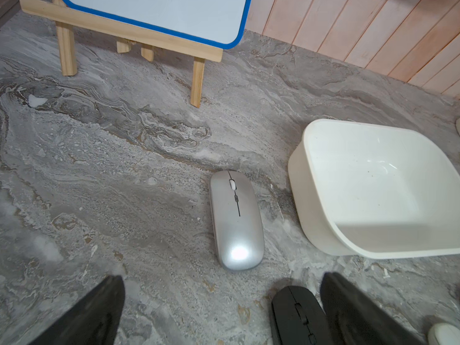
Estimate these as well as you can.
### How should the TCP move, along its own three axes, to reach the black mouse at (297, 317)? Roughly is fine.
7 cm to the right; 13 cm down; 5 cm forward

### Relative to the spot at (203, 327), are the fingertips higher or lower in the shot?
Higher

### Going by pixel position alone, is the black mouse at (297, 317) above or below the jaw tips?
Below

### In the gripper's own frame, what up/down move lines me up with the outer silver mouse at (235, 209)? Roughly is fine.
6 cm down

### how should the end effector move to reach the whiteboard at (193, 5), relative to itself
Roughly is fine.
3 cm to the left; 13 cm up; 23 cm forward

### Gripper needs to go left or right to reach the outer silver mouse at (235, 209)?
Right

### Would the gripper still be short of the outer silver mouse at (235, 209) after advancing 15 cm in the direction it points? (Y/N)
N

